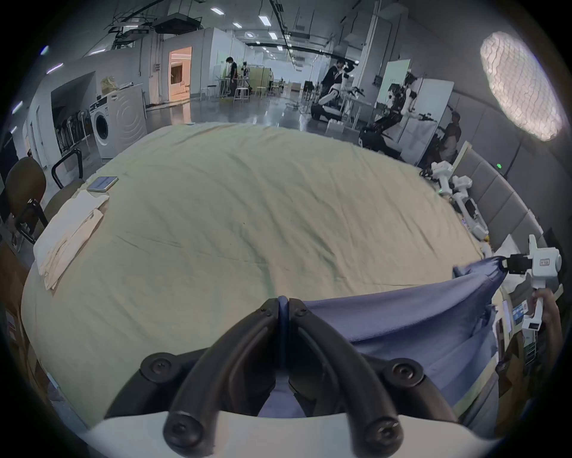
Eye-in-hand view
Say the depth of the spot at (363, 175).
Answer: Estimated at 53.3 cm.
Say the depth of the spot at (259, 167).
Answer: Estimated at 44.2 cm.
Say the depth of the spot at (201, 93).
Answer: Estimated at 402.6 cm.
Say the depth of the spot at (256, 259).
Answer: Estimated at 25.7 cm.
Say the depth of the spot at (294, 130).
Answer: Estimated at 75.9 cm.
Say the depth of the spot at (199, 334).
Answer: Estimated at 16.8 cm.
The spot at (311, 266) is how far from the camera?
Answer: The depth is 26.5 cm.
